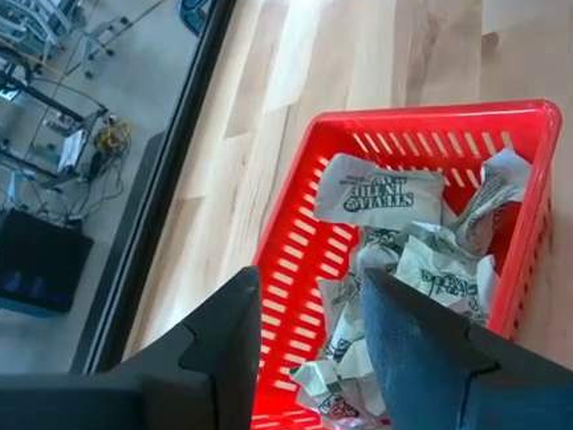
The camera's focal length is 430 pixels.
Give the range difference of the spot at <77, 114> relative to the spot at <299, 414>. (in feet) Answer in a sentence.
Measured from the camera, the spot at <77, 114> sits behind the spot at <299, 414> by 9.8ft.
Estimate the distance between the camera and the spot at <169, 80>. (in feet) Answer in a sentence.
The spot at <169, 80> appears at a camera distance of 8.9ft.
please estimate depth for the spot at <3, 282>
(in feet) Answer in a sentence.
The spot at <3, 282> sits 7.2ft from the camera.
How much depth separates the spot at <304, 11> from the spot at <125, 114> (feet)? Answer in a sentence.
The depth gap between the spot at <304, 11> and the farther spot at <125, 114> is 8.6ft.
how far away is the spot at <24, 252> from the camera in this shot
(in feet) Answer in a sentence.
The spot at <24, 252> lies at roughly 7.6ft from the camera.
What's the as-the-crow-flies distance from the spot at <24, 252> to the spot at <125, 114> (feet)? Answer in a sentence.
The vector from the spot at <24, 252> to the spot at <125, 114> has a length of 3.9ft.
